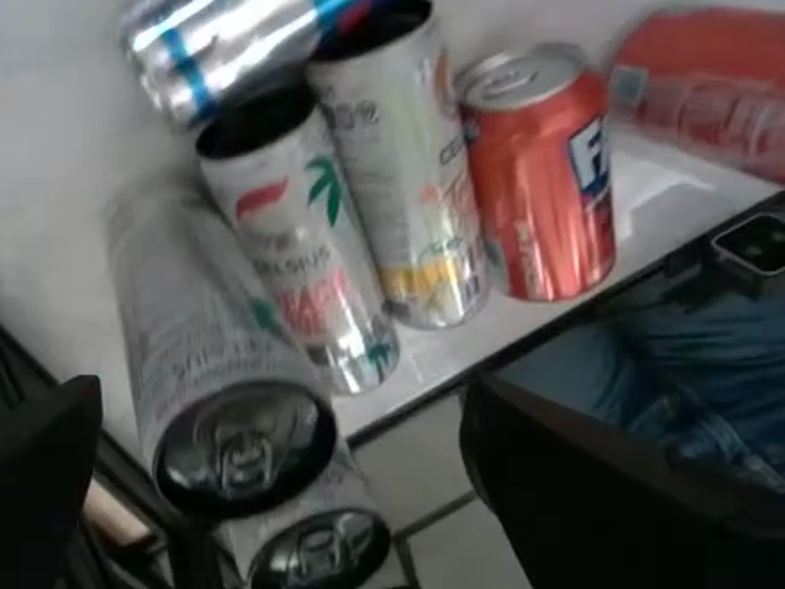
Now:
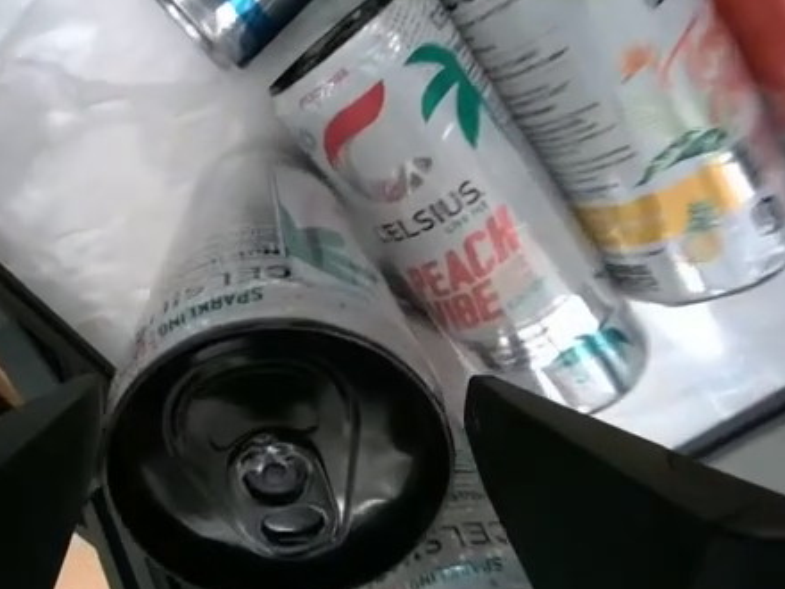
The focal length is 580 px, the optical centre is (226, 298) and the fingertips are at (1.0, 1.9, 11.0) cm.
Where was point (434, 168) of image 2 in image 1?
[306, 236]
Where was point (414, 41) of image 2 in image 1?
[311, 152]
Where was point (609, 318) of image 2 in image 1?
[383, 336]
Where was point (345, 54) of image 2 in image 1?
[268, 153]
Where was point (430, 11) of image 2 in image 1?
[323, 132]
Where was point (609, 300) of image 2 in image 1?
[385, 323]
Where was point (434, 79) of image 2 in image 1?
[319, 179]
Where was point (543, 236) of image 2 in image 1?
[360, 286]
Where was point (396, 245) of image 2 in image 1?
[269, 277]
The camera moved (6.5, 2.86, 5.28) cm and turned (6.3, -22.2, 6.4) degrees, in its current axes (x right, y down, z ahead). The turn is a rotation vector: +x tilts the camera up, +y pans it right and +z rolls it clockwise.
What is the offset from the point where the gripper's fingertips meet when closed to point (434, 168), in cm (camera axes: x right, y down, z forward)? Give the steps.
Match in image 1: (306, 236)
Lens distortion: small
Without the rotation = (306, 236) rotated by (-6.3, 22.2, -6.4) degrees = (554, 273)
Disparity in x = 554 - 434 = 120 px
Pixels from centre = 554 - 226 = 328 px
Depth = (focal length * move right - pixels from centre * move ahead) / disparity = (580 * 6.5 - 328 * 5.28) / 120 = (3770 - 1731.84) / 120 = 2038.16 / 120 = 17.0 cm
Right of the camera = (x - centre x) * depth / focal length = (434 - 226) * 17.0 / 580 = 6.1 cm
Down from the camera = (y - centre y) * depth / focal length = (168 - 298) * 17.0 / 580 = -3.8 cm
From the fingertips = (right, down, depth) - fingertips = (6.1, -3.8, 17.0) - (1.0, 1.9, 11.0) = (5.1, -5.7, 6.0) cm
Between the fingers? no
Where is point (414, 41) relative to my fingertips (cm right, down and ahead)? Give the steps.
Match in image 1: (311, 152)
Lens distortion: small
Without the rotation = (311, 152) rotated by (-6.3, 22.2, -6.4) degrees = (546, 180)
Disparity in y = 180 - 41 = 139 px
Pixels from centre = 180 - 298 = -118 px
Depth = (focal length * move down - pixels from centre * move ahead) / disparity = (580 * 2.86 - (-118) * 5.28) / 139 = (1658.8 - (-623.04)) / 139 = 2281.84 / 139 = 16.4 cm
Right of the camera = (x - centre x) * depth / focal length = (414 - 226) * 16.4 / 580 = 5.3 cm
Down from the camera = (y - centre y) * depth / focal length = (41 - 298) * 16.4 / 580 = -7.3 cm
From the fingertips = (right, down, depth) - fingertips = (5.3, -7.3, 16.4) - (1.0, 1.9, 11.0) = (4.3, -9.2, 5.4) cm
Between the fingers? no
